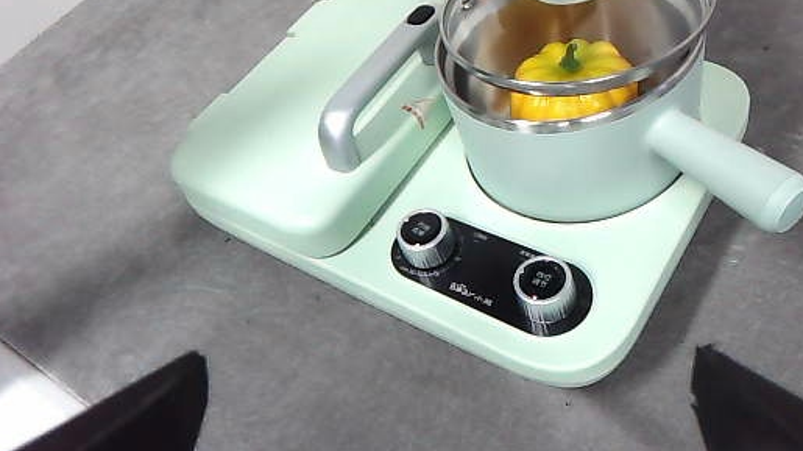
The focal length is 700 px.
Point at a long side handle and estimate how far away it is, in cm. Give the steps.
Position in the image: (413, 35)
Edges: (325, 158), (434, 7)
Apparent span = √((434 − 325)² + (158 − 7)²) = 186 px
Real span ≈ 12.9 cm
Depth = focal length × real span ÷ apparent span = 700 × 12.9 ÷ 186 = 48.5 cm
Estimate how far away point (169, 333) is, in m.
0.522
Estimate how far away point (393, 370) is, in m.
0.457
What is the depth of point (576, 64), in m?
0.434
